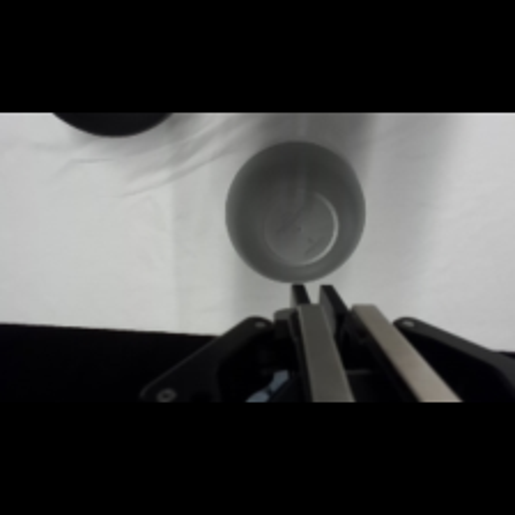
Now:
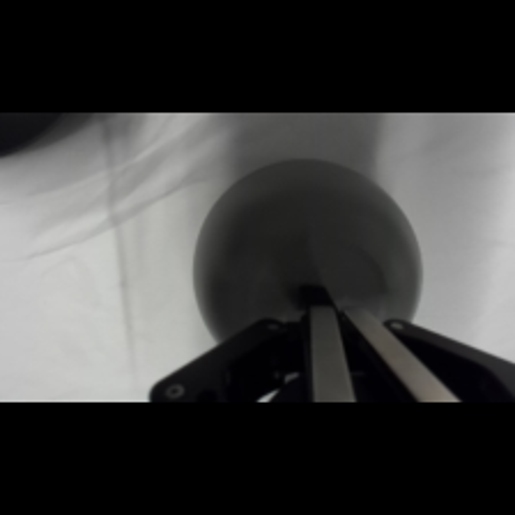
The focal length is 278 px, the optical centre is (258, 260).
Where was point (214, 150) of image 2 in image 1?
[243, 133]
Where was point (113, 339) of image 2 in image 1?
[171, 253]
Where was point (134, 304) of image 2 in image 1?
[186, 231]
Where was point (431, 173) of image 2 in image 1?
[381, 155]
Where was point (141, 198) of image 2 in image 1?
[195, 162]
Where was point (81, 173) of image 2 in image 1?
[159, 143]
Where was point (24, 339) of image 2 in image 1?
[115, 249]
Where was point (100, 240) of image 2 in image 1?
[167, 187]
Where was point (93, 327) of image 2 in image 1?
[158, 244]
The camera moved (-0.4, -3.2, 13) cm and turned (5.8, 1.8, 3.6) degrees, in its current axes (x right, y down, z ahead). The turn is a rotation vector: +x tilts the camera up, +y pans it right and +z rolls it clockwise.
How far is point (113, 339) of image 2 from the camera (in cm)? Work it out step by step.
Same point in image 1: (171, 253)
Lens distortion: small
Without the rotation = (171, 253) rotated by (-5.8, -1.8, -3.6) degrees = (162, 287)
Shift in y = 287 − 339 = -52 px
Pixels from centre = 287 − 260 = 27 px
Depth = (focal length × move down − pixels from centre × move ahead) / shift = (278 × (-3.2) − 27 × 13) / (-52) = (-889.6 − 351) / (-52) = -1240.6 / (-52) = 23.9 cm
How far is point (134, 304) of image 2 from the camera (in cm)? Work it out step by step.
Same point in image 1: (186, 231)
Lens distortion: small
Without the rotation = (186, 231) rotated by (-5.8, -1.8, -3.6) degrees = (176, 264)
Shift in x = 176 − 134 = 42 px
Pixels from centre = 176 − 258 = -82 px
Depth = (focal length × move right − pixels from centre × move ahead) / shift = (278 × (-0.4) − (-82) × 13) / 42 = (-111.2 − (-1066)) / 42 = 954.8 / 42 = 22.7 cm
